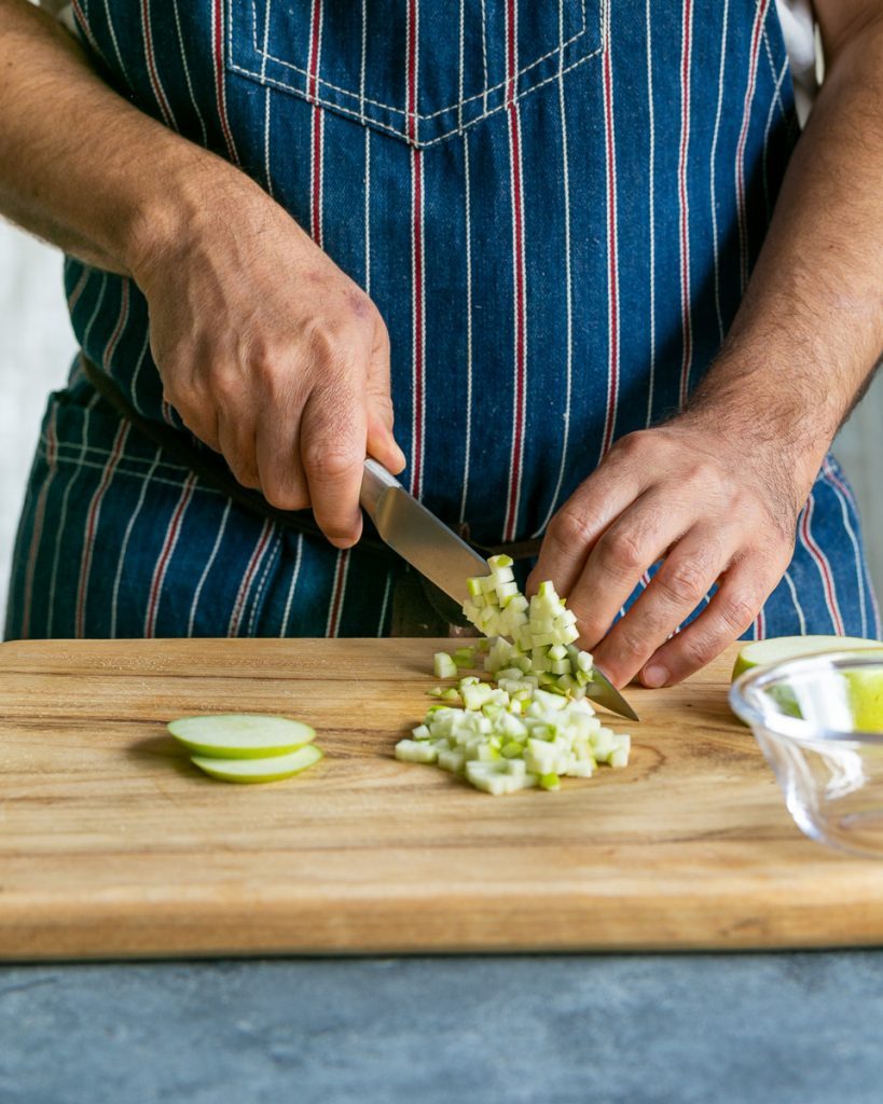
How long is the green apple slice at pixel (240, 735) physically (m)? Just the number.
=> 0.065
